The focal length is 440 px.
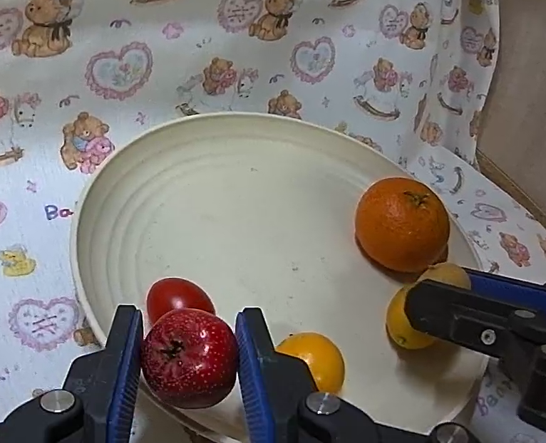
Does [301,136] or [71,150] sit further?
[301,136]

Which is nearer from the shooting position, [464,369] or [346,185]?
[464,369]

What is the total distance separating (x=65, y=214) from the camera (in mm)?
196

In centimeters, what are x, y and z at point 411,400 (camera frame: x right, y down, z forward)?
(6.1, 7.4, 16.6)

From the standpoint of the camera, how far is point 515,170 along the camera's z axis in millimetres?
369

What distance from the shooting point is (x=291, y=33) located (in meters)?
0.256

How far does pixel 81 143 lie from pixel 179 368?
6.30 inches

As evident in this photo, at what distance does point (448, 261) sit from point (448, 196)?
14.3cm

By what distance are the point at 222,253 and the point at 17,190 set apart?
109mm

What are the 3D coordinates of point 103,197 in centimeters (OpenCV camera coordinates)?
(-7.3, -1.0, 18.1)

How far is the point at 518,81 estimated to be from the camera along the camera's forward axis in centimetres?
34.0

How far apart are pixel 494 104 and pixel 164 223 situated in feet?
1.081

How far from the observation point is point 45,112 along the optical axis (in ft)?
0.638

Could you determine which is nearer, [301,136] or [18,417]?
[18,417]

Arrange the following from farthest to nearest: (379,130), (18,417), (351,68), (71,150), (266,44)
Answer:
(379,130) → (351,68) → (266,44) → (71,150) → (18,417)

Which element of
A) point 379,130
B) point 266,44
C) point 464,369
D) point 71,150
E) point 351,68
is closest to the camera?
point 464,369

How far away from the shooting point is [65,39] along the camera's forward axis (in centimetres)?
17.6

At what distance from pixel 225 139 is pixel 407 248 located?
0.116 metres

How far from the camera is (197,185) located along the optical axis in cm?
22.5

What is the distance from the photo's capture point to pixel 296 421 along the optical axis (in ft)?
0.255

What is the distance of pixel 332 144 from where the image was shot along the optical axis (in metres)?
0.263

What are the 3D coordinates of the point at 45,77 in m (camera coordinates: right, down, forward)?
(-0.108, -0.070, 0.183)

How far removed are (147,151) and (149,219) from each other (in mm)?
36
